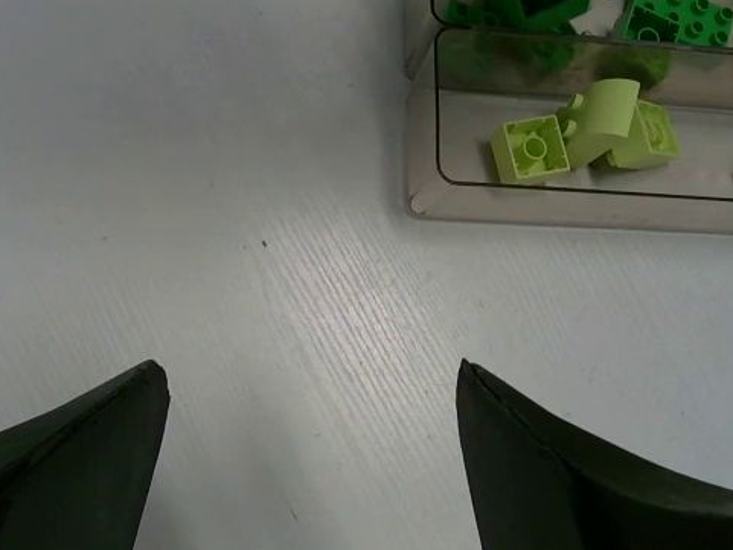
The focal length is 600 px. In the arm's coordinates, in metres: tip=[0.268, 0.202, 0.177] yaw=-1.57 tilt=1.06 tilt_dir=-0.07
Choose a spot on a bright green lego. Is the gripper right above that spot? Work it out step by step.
Bright green lego: pixel (529, 150)
Spot straight below the gripper: (279, 395)
Error right in the picture ≈ 0.132 m
Error up in the picture ≈ 0.136 m
Picture right, in the arm's axes = (cos(yaw), sin(yaw)) = (cos(-1.57), sin(-1.57)) = (0.001, -1.000)
Picture up, in the arm's axes = (-sin(yaw), cos(yaw)) = (1.000, 0.001)
Move = error right · picture right + error up · picture up = 0.132 · (0.001, -1.000) + 0.136 · (1.000, 0.001) = (0.136, -0.132) m
Target = tip + move = (0.268, 0.202) + (0.136, -0.132) = (0.404, 0.070) m
Length of the move = √(0.136² + (-0.132)²) = 0.190 m
Lined up (within 0.02 m)? 0.190 ≥ 0.02, so no
